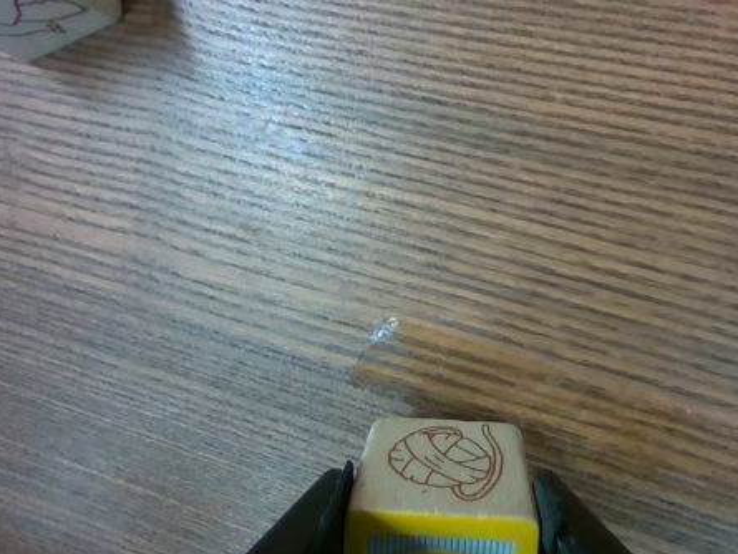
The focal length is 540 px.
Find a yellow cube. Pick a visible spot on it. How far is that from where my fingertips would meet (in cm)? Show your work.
Where the fingertips would meet: at (440, 494), depth ≈ 9.5 cm
Yellow cube: at (440, 515), depth ≈ 7.8 cm
Forward = object depth - fingertip depth = 7.8 - 9.5 = -1.7 cm
Right of the fingertips ≈ 0.0 cm
Down from the fingertips ≈ -0.3 cm
Total distance = √(forward² + right² + down²) = √((-1.7)² + 0.0² + (-0.3)²) = 1.7 cm
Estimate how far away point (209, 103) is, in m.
0.120
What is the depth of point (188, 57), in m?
0.120
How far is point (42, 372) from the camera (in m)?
0.135
